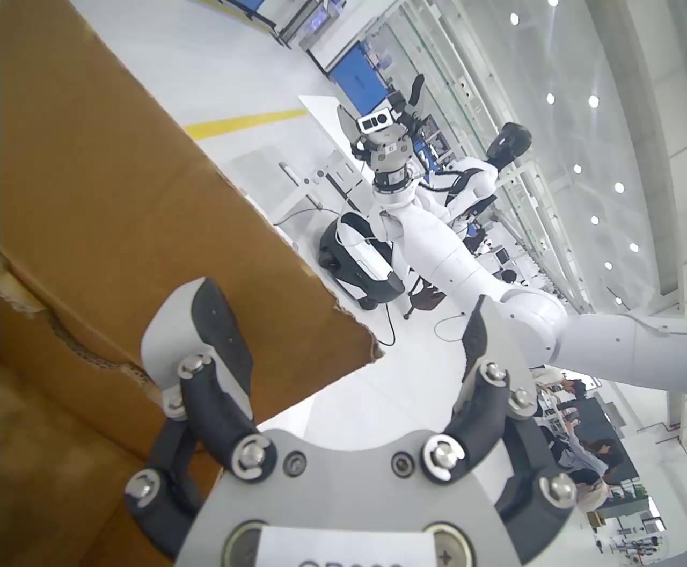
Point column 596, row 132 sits 206.7 inches from the camera.
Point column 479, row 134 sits 242.1 inches from the camera.
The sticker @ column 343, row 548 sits 1.8 inches from the camera.
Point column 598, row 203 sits 233.5 inches from the camera.
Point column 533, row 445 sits 2.8 inches from the camera.
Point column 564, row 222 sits 254.9 inches from the camera.
